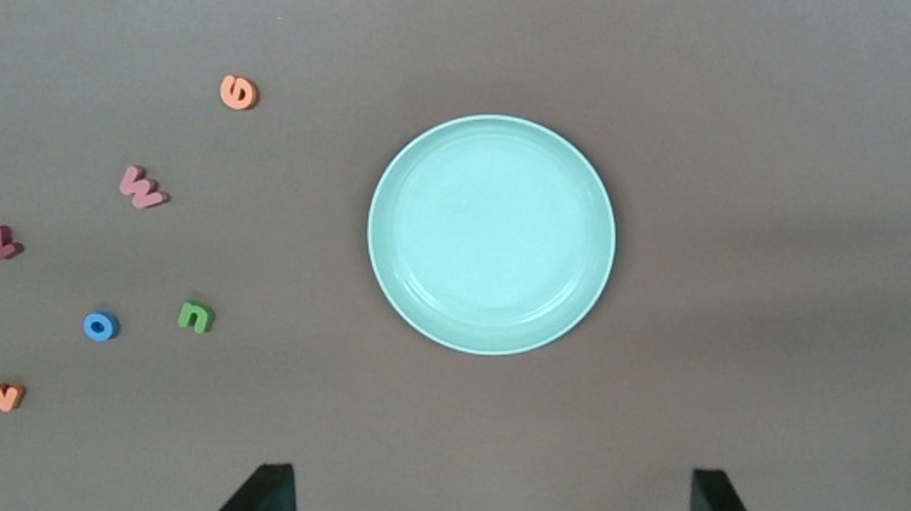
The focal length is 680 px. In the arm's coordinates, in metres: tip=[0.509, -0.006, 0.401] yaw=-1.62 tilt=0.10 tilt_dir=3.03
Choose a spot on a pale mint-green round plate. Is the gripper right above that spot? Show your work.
Pale mint-green round plate: pixel (491, 214)
Spot straight below the gripper: (528, 206)
Error right in the image: about -0.031 m
Error up in the image: about -0.007 m
Image right, in the arm's axes = (cos(yaw), sin(yaw)) = (cos(-1.62), sin(-1.62)) = (-0.049, -0.999)
Image up, in the arm's axes = (-sin(yaw), cos(yaw)) = (0.999, -0.049)
Move = error right * image right + error up * image up = -0.031 * (-0.049, -0.999) + (-0.007) * (0.999, -0.049) = (-0.005, 0.031) m
New position = tip + move = (0.509, -0.006) + (-0.005, 0.031) = (0.504, 0.025) m
Length of the move = sqrt((-0.005)^2 + 0.031^2) = 0.031 m
Lined up (within 0.02 m)? 0.031 >= 0.02, so no
